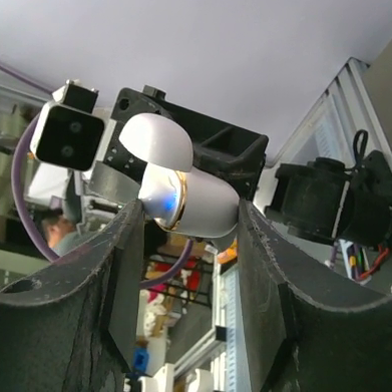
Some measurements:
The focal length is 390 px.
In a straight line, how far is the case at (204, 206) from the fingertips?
0.7 cm.
